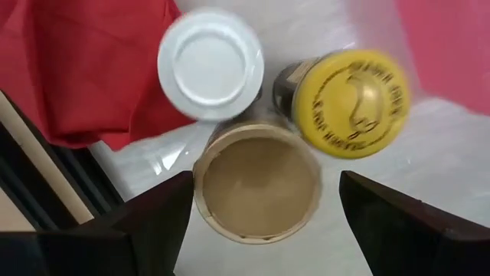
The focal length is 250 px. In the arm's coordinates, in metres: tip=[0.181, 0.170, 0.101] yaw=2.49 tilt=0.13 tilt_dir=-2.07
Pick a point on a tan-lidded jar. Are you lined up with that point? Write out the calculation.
Tan-lidded jar: pixel (257, 179)
Spot straight below the gripper: (269, 181)
Offset right in the picture ≈ -0.004 m
Offset up in the picture ≈ 0.001 m
Picture right, in the arm's axes = (cos(yaw), sin(yaw)) = (cos(2.49), sin(2.49)) = (-0.795, 0.606)
Picture up, in the arm's axes = (-sin(yaw), cos(yaw)) = (-0.606, -0.795)
Move = offset right × picture right + offset up × picture up = -0.004 × (-0.795, 0.606) + 0.001 × (-0.606, -0.795) = (0.003, -0.003) m
New position = tip + move = (0.181, 0.170) + (0.003, -0.003) = (0.184, 0.167) m
Distance to move = √(0.003² + (-0.003)²) = 0.004 m
Lined up (within 0.02 m)? 0.004 < 0.02, so yes
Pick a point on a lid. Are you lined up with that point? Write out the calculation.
Lid: pixel (210, 53)
Spot straight below the gripper: (269, 181)
Offset right in the picture ≈ -0.025 m
Offset up in the picture ≈ 0.055 m
Picture right, in the arm's axes = (cos(yaw), sin(yaw)) = (cos(2.49), sin(2.49)) = (-0.795, 0.606)
Picture up, in the arm's axes = (-sin(yaw), cos(yaw)) = (-0.606, -0.795)
Move = offset right × picture right + offset up × picture up = -0.025 × (-0.795, 0.606) + 0.055 × (-0.606, -0.795) = (-0.013, -0.059) m
New position = tip + move = (0.181, 0.170) + (-0.013, -0.059) = (0.168, 0.111) m
Distance to move = √((-0.013)² + (-0.059)²) = 0.060 m
Lined up (within 0.02 m)? 0.060 ≥ 0.02, so no
